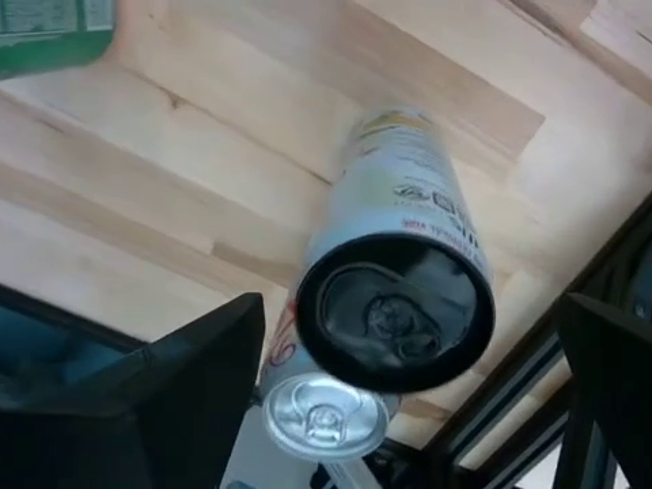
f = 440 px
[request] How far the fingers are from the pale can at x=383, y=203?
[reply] Distance is 3.3 centimeters.
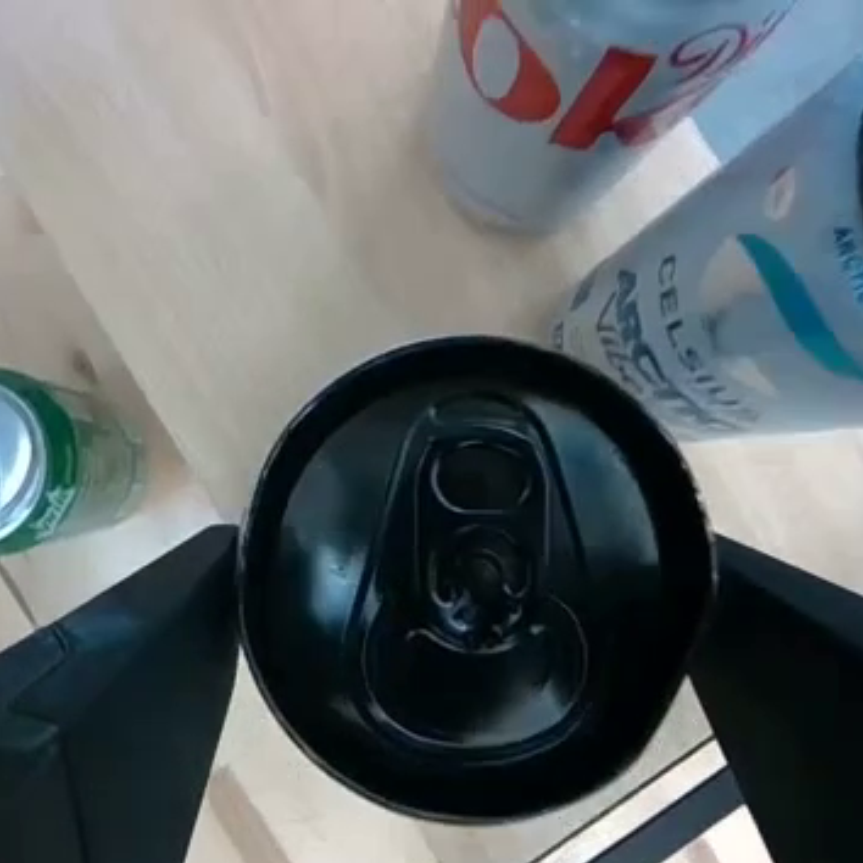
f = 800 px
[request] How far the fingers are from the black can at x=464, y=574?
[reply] Distance is 2.0 centimeters.
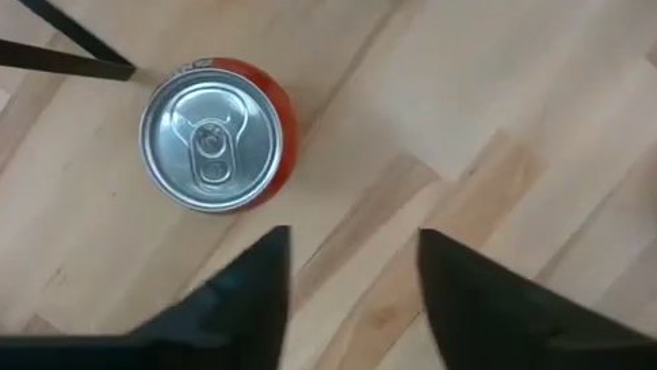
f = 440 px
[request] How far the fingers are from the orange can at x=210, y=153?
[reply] Distance is 7.8 centimeters.
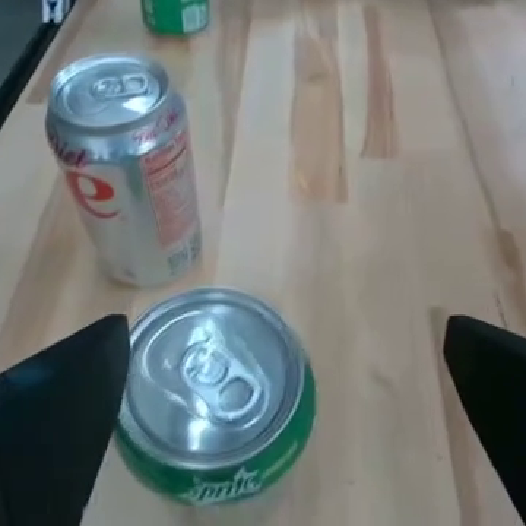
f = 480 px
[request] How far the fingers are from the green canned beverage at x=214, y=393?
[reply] Distance is 4.0 centimeters.
